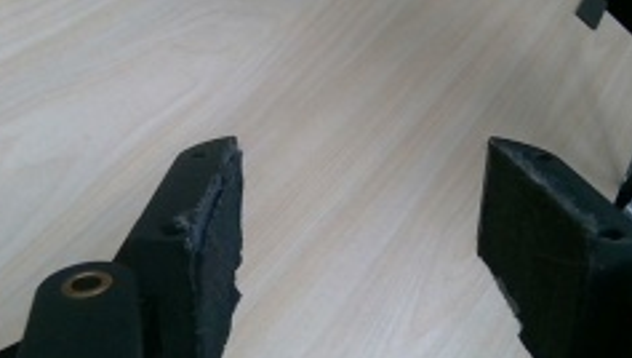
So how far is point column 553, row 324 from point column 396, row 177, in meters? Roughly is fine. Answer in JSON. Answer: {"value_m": 0.23}
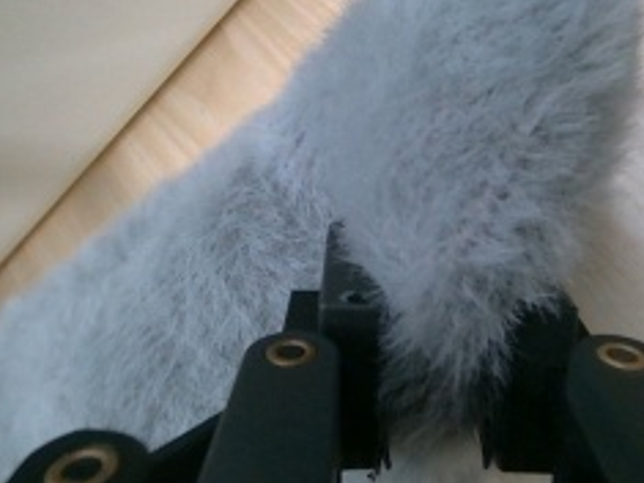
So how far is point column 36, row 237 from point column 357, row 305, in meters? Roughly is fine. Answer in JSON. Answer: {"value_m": 0.20}
